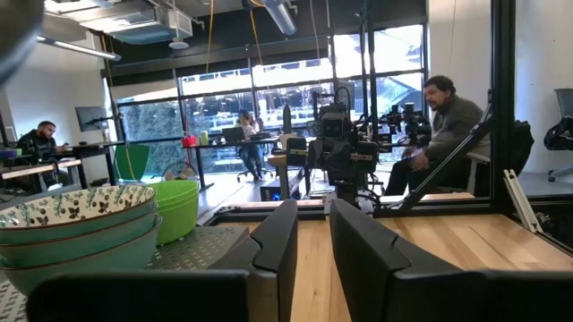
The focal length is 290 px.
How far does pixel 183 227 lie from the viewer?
37.1 centimetres

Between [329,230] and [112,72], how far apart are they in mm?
5313

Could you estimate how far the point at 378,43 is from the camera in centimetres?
403.5

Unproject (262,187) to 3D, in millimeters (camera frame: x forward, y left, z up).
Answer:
(2839, 250, -229)

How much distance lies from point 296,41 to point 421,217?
13.385 ft

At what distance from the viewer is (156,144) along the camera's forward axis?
15.593ft

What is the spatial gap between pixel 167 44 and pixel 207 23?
72.1 centimetres

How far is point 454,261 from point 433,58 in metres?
3.886

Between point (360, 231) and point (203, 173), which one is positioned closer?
point (360, 231)

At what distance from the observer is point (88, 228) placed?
0.675 feet

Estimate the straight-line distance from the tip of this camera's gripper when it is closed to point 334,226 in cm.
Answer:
1.4

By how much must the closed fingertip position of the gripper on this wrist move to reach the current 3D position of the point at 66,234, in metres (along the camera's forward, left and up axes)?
(0.091, 0.165, -0.031)

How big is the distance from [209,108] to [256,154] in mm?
1089

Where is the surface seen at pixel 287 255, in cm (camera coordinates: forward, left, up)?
(7.1, 0.0, -2.2)

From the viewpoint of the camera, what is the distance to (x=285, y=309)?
70 millimetres

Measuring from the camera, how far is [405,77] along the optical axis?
13.201 ft

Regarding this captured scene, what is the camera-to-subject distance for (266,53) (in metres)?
4.390

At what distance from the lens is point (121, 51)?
4.678 meters

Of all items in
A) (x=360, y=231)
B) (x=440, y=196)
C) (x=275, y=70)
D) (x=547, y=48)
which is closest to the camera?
(x=360, y=231)

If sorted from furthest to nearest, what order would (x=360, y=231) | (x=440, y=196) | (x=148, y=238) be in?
(x=440, y=196) → (x=148, y=238) → (x=360, y=231)

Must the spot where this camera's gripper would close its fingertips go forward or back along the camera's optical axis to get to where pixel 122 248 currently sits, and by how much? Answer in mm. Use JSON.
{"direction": "forward", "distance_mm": 118}

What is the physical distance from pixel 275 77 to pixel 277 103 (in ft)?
1.289

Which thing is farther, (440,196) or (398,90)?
(398,90)

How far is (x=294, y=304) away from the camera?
17.00 inches

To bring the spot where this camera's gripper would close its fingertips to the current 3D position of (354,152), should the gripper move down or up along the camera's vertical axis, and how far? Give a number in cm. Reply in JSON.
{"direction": "up", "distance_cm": 4.3}

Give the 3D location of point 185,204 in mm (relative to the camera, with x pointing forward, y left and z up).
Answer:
(365, 129, -51)
